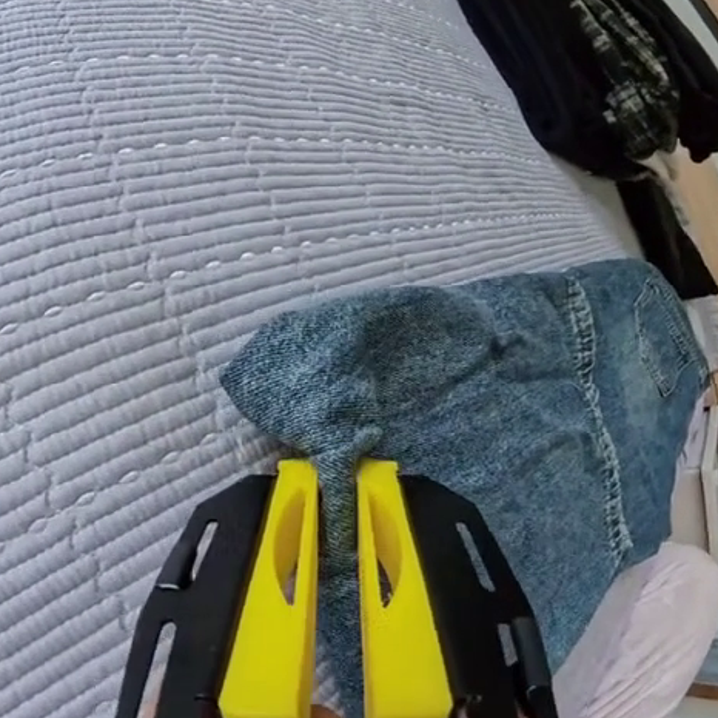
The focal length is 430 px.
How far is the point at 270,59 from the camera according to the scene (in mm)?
252

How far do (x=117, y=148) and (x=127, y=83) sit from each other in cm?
4.7

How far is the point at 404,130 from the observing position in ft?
1.040

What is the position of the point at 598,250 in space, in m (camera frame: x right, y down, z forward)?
(0.307, -0.151, 0.515)

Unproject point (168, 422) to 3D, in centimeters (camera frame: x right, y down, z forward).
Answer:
(-7.3, 2.2, 15.5)

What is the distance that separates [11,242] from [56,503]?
0.333 ft

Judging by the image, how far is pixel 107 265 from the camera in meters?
0.157

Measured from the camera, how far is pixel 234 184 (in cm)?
20.6

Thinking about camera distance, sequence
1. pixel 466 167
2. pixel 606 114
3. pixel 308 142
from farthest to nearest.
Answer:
pixel 606 114, pixel 466 167, pixel 308 142

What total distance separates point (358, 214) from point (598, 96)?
1.491ft

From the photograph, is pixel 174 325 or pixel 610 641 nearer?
pixel 174 325

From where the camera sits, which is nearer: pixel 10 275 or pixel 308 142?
pixel 10 275

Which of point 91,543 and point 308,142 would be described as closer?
point 91,543

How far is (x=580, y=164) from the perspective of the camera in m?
0.551

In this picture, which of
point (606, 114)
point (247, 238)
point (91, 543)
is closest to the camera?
point (91, 543)

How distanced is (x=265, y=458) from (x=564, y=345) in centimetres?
23.8

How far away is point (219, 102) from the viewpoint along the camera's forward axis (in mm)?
215

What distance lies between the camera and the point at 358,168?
0.268 m

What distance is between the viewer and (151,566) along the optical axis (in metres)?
0.133

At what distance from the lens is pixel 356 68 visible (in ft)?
1.002

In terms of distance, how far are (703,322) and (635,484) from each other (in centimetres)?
72.7

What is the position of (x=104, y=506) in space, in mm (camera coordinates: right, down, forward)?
(-90, 48, 130)

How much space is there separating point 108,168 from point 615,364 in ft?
1.493
